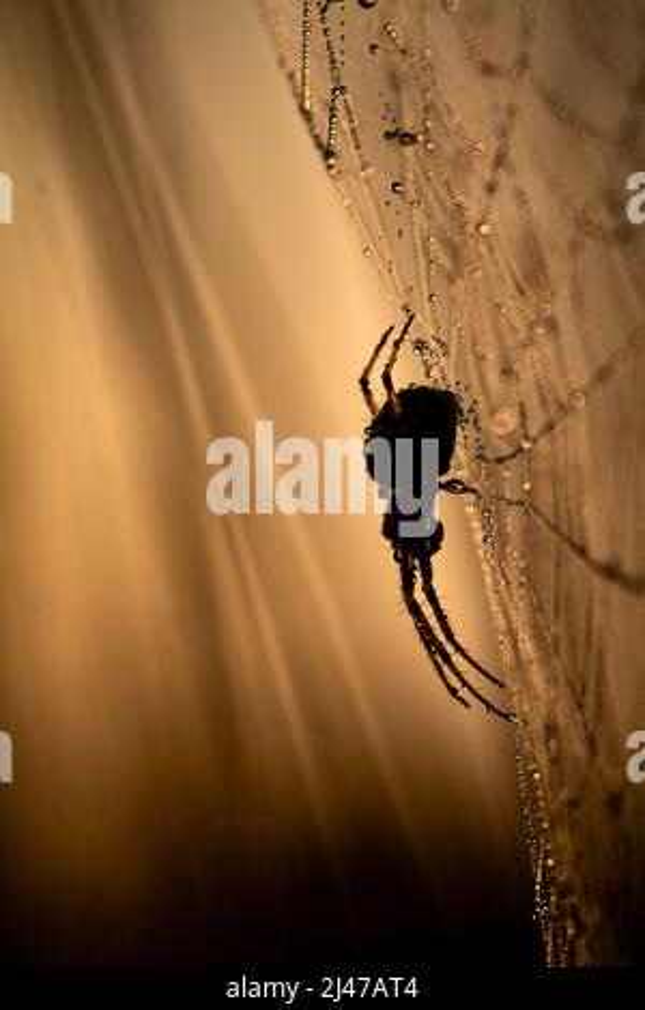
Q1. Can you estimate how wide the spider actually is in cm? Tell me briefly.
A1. Somewhere near 0.6 centimeters.

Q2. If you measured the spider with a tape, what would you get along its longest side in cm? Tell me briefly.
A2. Around 2.5 centimeters long.

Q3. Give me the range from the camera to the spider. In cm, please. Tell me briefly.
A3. 8.0 centimeters or so.

